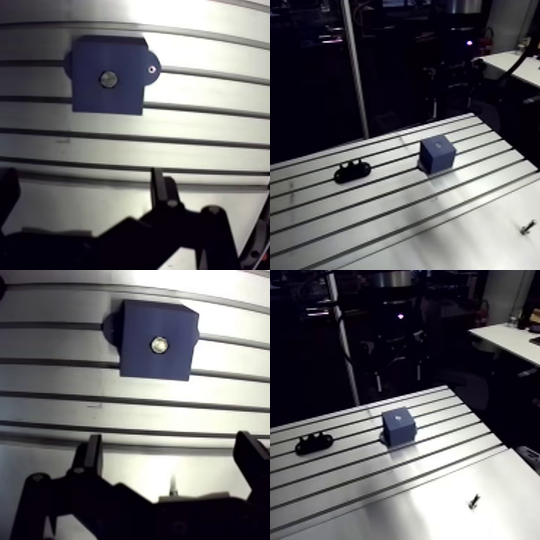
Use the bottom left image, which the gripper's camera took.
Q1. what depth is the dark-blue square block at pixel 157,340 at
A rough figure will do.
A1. 27 cm

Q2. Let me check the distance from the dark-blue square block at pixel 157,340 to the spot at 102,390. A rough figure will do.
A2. 13 cm

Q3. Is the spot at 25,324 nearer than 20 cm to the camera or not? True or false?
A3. False

